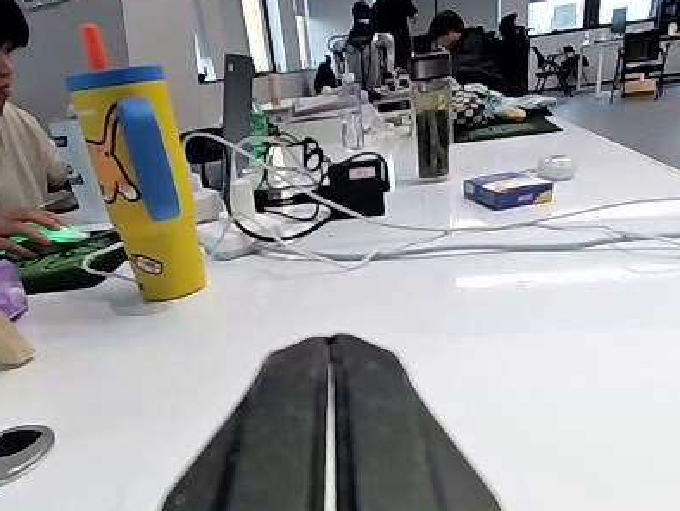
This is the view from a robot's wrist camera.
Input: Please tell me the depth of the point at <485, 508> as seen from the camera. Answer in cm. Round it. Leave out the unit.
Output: 6
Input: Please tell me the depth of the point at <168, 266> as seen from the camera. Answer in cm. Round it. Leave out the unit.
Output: 51
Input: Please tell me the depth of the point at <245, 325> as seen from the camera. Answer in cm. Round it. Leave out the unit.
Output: 43
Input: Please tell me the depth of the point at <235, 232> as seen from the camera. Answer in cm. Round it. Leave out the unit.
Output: 65
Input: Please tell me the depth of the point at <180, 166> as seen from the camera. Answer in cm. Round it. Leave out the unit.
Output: 50
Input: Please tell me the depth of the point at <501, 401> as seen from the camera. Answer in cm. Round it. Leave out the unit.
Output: 29
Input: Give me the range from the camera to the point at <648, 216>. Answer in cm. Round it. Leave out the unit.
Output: 57
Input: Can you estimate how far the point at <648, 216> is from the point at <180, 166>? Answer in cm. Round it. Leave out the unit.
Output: 47
